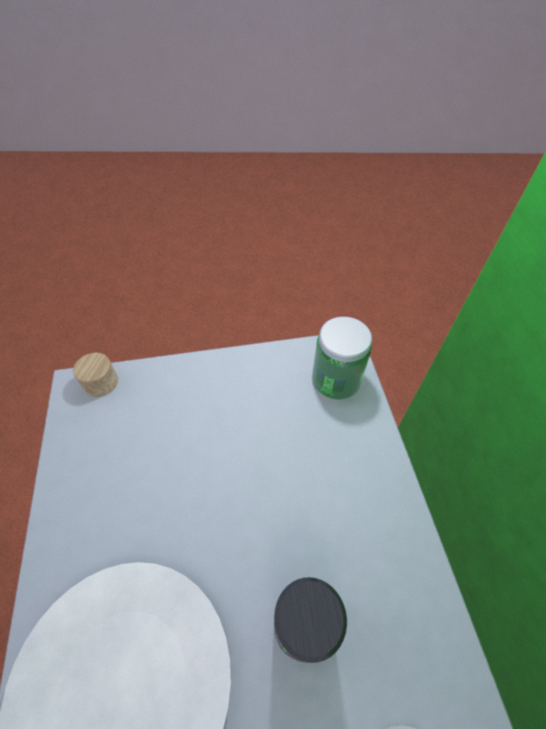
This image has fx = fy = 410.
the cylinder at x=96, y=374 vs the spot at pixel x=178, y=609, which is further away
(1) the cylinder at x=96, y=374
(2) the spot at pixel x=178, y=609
1
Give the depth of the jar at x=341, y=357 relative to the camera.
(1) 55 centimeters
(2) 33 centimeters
1
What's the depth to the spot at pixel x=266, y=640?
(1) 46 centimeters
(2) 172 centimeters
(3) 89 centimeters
1
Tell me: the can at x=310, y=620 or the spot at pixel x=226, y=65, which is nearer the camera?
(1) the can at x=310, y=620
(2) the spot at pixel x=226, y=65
1
